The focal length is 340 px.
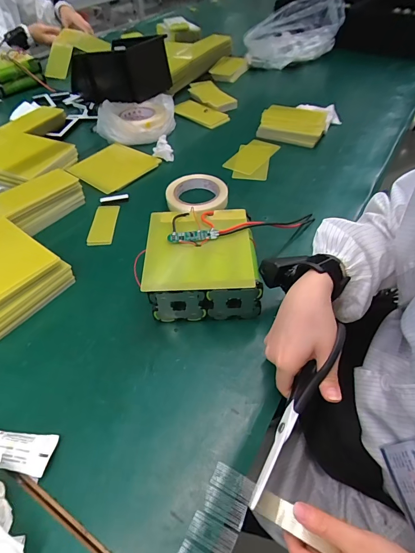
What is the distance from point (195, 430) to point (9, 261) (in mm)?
338

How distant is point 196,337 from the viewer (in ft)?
1.41

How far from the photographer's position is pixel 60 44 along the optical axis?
40.15 inches

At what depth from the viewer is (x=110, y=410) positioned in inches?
14.55

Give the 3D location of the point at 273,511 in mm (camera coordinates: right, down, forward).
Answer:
(61, 218, 313)

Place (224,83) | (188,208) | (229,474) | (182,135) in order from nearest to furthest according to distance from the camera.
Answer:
(229,474)
(188,208)
(182,135)
(224,83)

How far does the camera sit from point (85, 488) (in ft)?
1.04

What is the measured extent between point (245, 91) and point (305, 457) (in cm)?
93.9

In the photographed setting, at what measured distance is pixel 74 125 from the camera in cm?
82.0

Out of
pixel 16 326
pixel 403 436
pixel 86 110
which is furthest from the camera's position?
pixel 86 110

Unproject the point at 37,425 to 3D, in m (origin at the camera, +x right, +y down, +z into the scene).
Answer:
(-0.179, 0.157, 0.354)

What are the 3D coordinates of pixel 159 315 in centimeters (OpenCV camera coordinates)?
(-6.2, 5.0, 43.4)

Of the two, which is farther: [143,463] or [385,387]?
[385,387]

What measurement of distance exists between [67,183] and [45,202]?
0.05 m

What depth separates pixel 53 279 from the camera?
469mm

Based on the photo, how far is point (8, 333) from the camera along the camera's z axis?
0.44m

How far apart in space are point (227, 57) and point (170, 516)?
1.17 metres

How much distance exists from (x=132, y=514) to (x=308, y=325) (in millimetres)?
237

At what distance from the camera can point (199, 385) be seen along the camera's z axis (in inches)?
15.18

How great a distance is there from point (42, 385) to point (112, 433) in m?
0.11

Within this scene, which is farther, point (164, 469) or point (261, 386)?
point (261, 386)

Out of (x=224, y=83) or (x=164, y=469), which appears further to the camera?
(x=224, y=83)

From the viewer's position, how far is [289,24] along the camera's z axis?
107.2 centimetres
